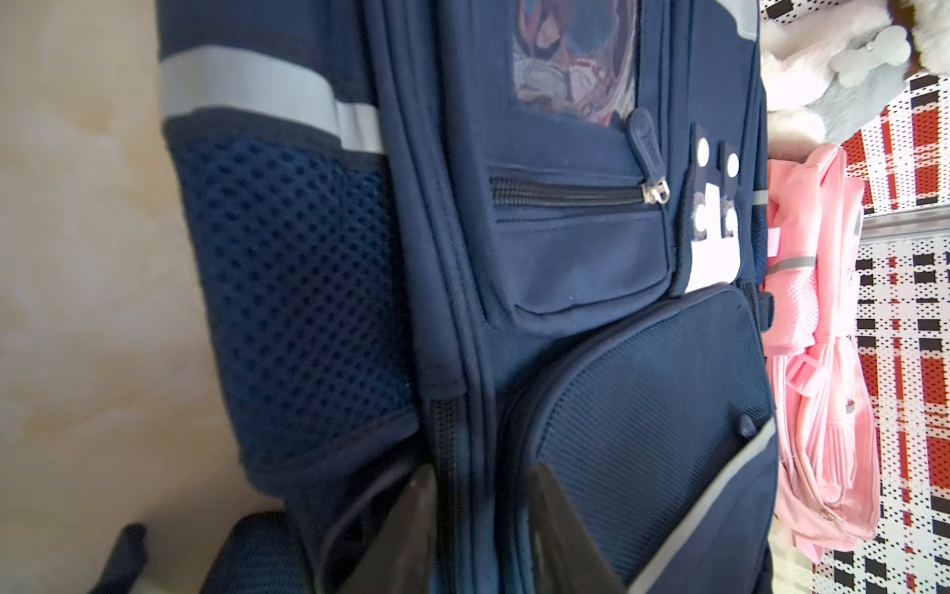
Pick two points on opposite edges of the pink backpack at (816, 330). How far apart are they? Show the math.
True size: about 40.7 cm
Edge pixels: (807, 160), (829, 547)
Size in pixels = sqrt((829 - 807)^2 + (547 - 160)^2) = 388 px
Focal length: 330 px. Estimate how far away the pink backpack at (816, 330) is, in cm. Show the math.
Distance from the camera = focal length * true size / size in pixels = 330 * 40.7 / 388 = 34.6 cm
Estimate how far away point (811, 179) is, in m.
0.311
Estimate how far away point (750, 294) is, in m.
0.240
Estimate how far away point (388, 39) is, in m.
0.075
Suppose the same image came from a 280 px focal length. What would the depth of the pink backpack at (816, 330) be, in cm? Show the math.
Distance from the camera = focal length * true size / size in pixels = 280 * 40.7 / 388 = 29.4 cm
